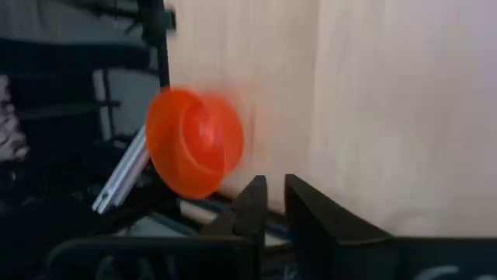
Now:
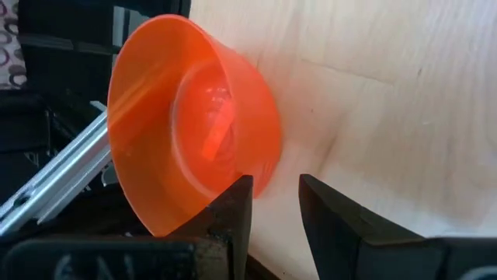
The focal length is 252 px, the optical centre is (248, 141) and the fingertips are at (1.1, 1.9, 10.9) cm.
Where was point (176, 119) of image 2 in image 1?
[182, 134]
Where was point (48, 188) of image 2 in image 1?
[117, 186]
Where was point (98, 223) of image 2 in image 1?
[143, 201]
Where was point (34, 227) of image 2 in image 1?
[114, 208]
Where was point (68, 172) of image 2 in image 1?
[126, 175]
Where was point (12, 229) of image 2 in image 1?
[104, 211]
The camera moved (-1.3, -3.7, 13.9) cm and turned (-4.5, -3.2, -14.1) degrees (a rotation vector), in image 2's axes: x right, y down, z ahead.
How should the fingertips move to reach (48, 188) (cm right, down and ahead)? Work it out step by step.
Match in image 1: (117, 186)
Lens distortion: small
Corrected for the turn = (117, 186) rotated by (4.5, 3.2, 14.1) degrees = (131, 135)
Disparity in x = 131 - 48 = 83 px
Pixels from centre = 131 - 248 = -117 px
Depth = (focal length * move right - pixels from centre * move ahead) / disparity = (252 * (-1.3) - (-117) * 13.9) / 83 = (-327.6 - (-1626.3)) / 83 = 1298.7 / 83 = 15.6 cm
Right of the camera = (x - centre x) * depth / focal length = (48 - 248) * 15.6 / 252 = -12.4 cm
Down from the camera = (y - centre y) * depth / focal length = (188 - 141) * 15.6 / 252 = 2.9 cm
From the fingertips = (right, down, depth) - fingertips = (-12.4, 2.9, 15.6) - (1.1, 1.9, 10.9) = (-13.5, 1.0, 4.7) cm
If I closed now, would that point be between the fingertips? no
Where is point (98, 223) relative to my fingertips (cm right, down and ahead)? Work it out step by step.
Match in image 1: (143, 201)
Lens distortion: small
Corrected for the turn = (143, 201) rotated by (4.5, 3.2, 14.1) degrees = (152, 155)
Disparity in y = 155 - 223 = -68 px
Pixels from centre = 155 - 141 = 14 px
Depth = (focal length * move down - pixels from centre * move ahead) / disparity = (252 * (-3.7) - 14 * 13.9) / (-68) = (-932.4 - 194.6) / (-68) = -1127 / (-68) = 16.6 cm
Right of the camera = (x - centre x) * depth / focal length = (98 - 248) * 16.6 / 252 = -9.9 cm
Down from the camera = (y - centre y) * depth / focal length = (223 - 141) * 16.6 / 252 = 5.4 cm
From the fingertips = (right, down, depth) - fingertips = (-9.9, 5.4, 16.6) - (1.1, 1.9, 10.9) = (-11.0, 3.5, 5.7) cm
If I closed now, would that point be between the fingertips? no
